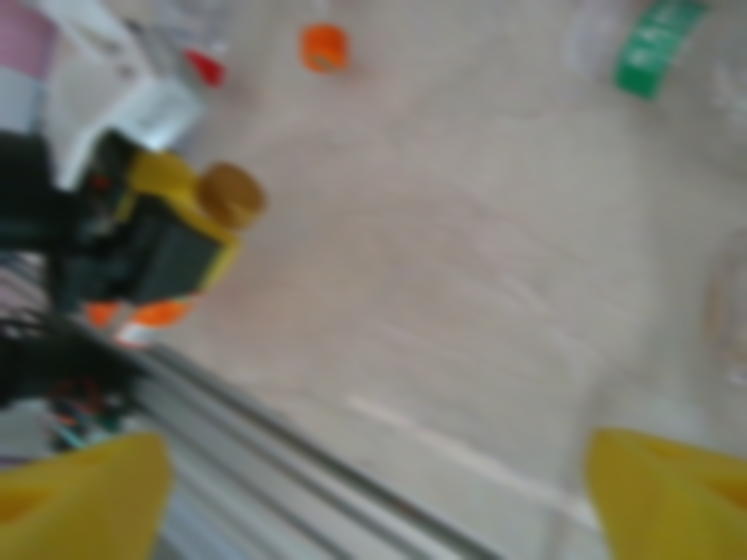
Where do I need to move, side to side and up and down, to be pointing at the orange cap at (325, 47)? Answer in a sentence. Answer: For a straight-on approach to the orange cap at (325, 47), shift the end effector 0.031 m to the left and 0.078 m up.
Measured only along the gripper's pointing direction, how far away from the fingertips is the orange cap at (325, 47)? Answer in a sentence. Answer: To be level with the orange cap at (325, 47), the gripper must still advance 0.268 m.
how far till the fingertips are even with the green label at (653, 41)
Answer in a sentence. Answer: Ignoring sideways offset, the green label at (653, 41) is ahead of the fingertips along the gripper's axis by 0.147 m.
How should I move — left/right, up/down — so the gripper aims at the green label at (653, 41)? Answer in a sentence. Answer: The lateral and vertical move bringing the gripper in line with the green label at (653, 41) is 0.117 m to the right and 0.079 m up.
